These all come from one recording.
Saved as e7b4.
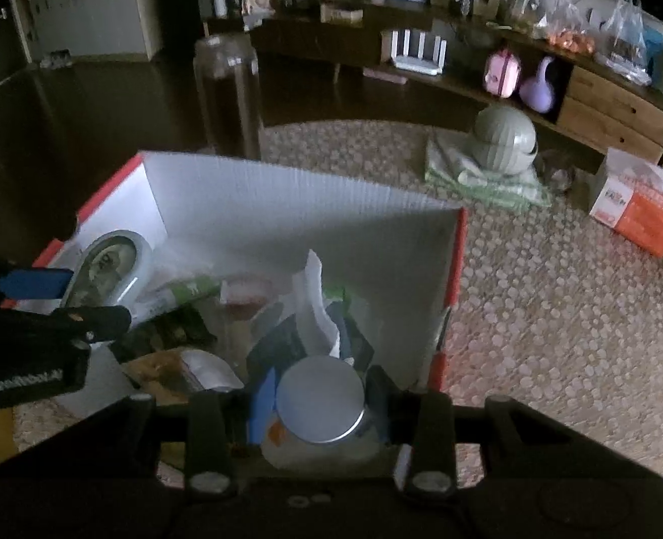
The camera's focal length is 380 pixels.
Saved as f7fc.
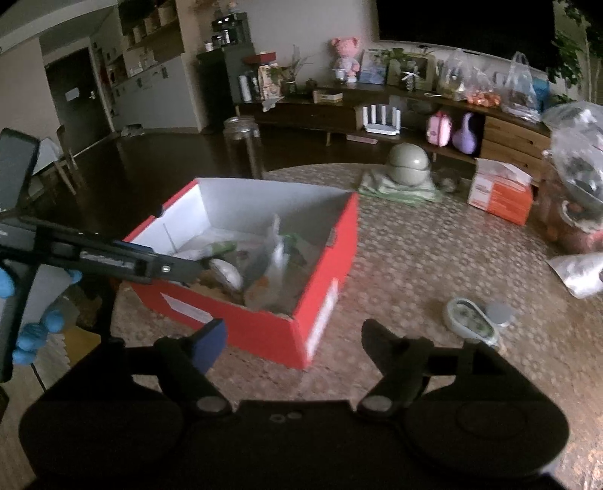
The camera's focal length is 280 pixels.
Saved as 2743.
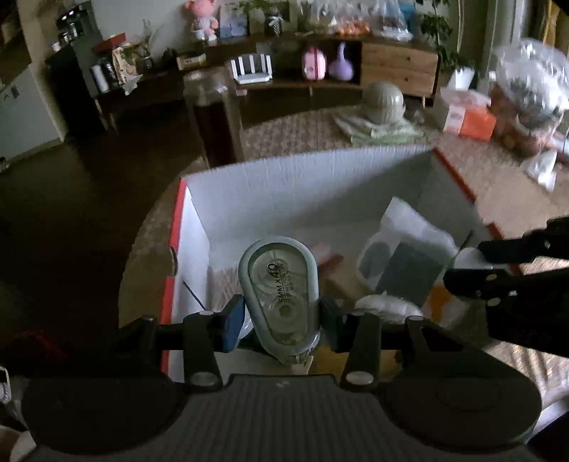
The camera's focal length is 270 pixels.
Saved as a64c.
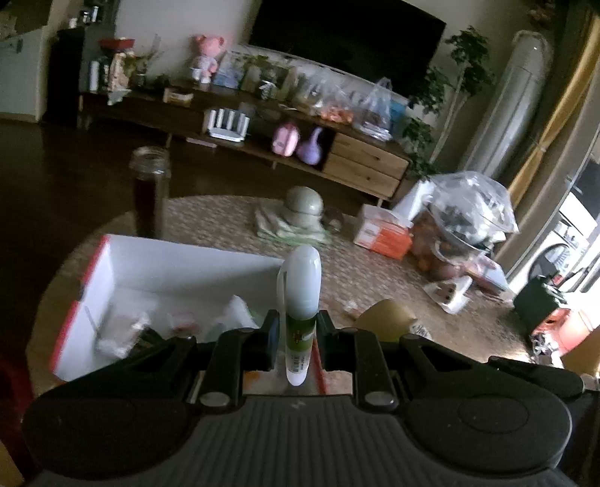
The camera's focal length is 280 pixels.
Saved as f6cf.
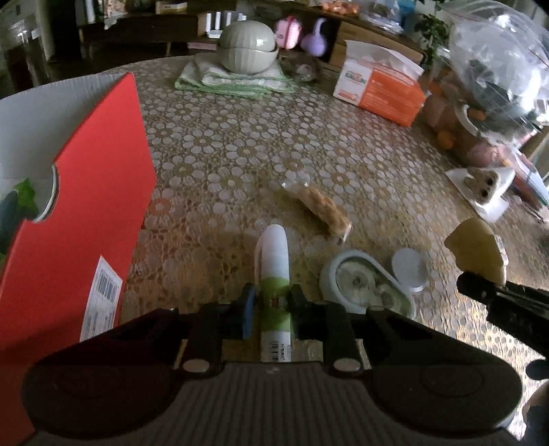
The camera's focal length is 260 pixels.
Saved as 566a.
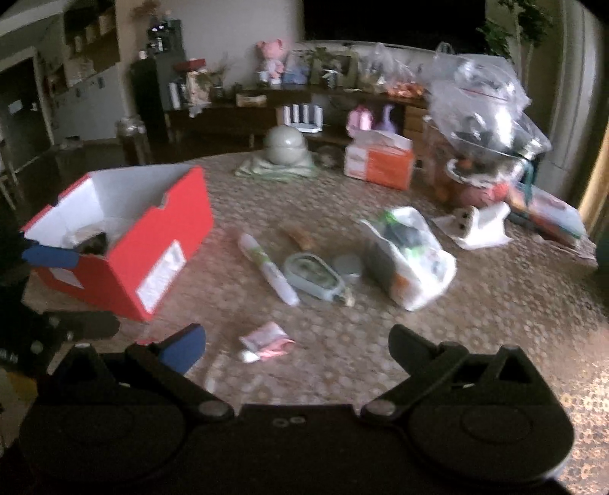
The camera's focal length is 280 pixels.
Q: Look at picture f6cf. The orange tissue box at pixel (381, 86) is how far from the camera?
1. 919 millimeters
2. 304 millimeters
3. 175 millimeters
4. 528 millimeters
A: 2.
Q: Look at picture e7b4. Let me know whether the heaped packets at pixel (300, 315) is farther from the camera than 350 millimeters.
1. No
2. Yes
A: 1.
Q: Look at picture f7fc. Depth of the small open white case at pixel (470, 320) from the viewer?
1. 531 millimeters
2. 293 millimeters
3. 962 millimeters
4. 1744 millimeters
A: 2.
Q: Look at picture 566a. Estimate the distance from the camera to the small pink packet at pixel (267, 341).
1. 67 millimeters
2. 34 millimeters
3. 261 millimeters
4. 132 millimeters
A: 3.
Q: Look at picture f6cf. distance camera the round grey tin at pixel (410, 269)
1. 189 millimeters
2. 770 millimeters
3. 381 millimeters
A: 1.
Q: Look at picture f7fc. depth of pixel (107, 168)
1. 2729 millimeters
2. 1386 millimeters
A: 1.
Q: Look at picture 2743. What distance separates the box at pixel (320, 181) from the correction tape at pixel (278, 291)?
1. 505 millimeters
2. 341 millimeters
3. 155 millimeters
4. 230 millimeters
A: 3.
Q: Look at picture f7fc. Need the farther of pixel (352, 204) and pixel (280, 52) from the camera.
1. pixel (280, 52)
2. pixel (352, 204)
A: 1.
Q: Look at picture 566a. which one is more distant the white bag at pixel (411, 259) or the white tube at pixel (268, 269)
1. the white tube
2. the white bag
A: 1.
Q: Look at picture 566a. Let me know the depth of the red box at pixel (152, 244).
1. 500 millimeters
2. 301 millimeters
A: 2.
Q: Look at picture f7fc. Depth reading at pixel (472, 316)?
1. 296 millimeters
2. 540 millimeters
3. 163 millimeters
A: 1.
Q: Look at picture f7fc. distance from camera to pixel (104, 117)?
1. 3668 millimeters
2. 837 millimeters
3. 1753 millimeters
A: 1.
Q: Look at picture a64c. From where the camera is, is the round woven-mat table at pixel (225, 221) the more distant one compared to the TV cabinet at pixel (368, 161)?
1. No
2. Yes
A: 1.
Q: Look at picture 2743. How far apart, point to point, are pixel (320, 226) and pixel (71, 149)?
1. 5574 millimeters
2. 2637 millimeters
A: 2.
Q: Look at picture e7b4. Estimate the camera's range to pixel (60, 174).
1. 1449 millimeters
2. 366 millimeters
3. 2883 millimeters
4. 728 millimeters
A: 1.
